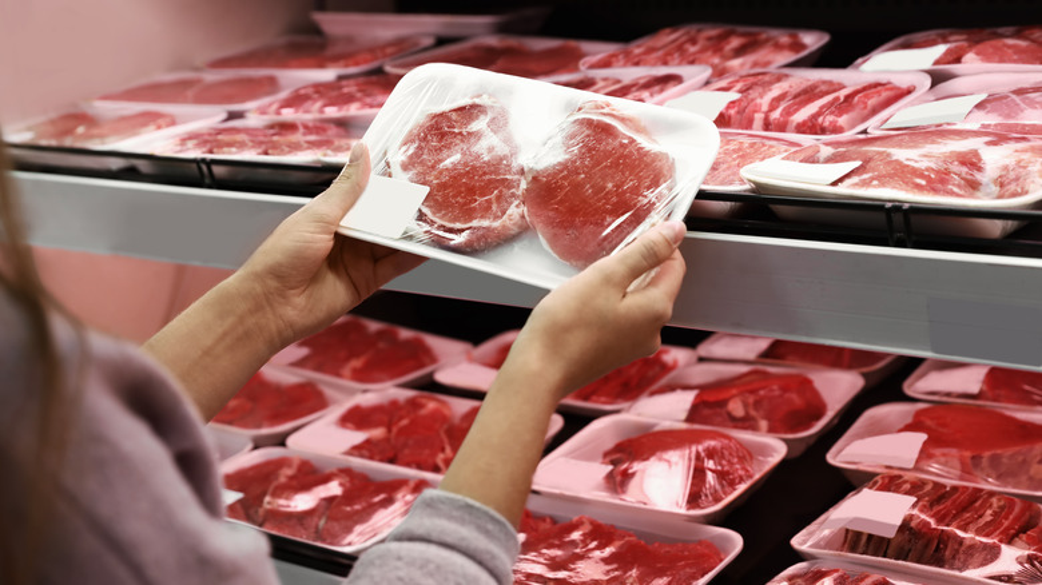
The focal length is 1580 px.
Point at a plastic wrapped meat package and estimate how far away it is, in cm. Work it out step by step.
Location: (523, 171)
Edge pixels: (370, 179), (707, 168)
Span in pixels = sqrt((707 - 370)**2 + (179 - 168)**2) = 337 px
Real span ~ 21.7 cm
Depth = focal length * real span / span in pixels = 1580 * 21.7 / 337 = 101.7 cm
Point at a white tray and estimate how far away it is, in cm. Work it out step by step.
Location: (334, 433)
Edge pixels: (286, 438), (559, 414)
Span in pixels = sqrt((559 - 286)**2 + (438 - 414)**2) = 274 px
Real span ~ 25.1 cm
Depth = focal length * real span / span in pixels = 1580 * 25.1 / 274 = 144.7 cm
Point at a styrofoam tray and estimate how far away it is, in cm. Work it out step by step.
Location: (529, 136)
Edge pixels: (369, 147), (711, 160)
Span in pixels = sqrt((711 - 369)**2 + (160 - 147)**2) = 342 px
Real span ~ 22.8 cm
Depth = focal length * real span / span in pixels = 1580 * 22.8 / 342 = 105.3 cm
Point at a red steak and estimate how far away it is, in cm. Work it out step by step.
Location: (596, 183)
Edge pixels: (552, 251), (636, 119)
Span in pixels = sqrt((636 - 552)**2 + (251 - 119)**2) = 156 px
Real span ~ 9.8 cm
Depth = focal length * real span / span in pixels = 1580 * 9.8 / 156 = 99.3 cm
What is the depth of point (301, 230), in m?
1.020
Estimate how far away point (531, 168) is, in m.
1.020
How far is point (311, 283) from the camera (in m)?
1.050
